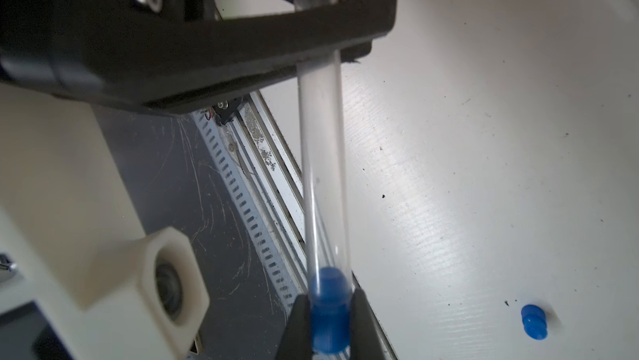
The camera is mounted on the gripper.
is the blue stopper at pixel (532, 315) on the gripper's right side

Yes

To center the gripper's aim on the blue stopper at pixel (532, 315), which vertical direction in the camera picture?

Down

Would the blue stopper at pixel (532, 315) remain out ahead of the end effector after it moves 0.041 meters forward?

Yes

wrist camera vertical offset from the tool axis to the tube at pixel (320, 221)
Report lengths in metres. A rough figure will do.

Up by 0.03 meters

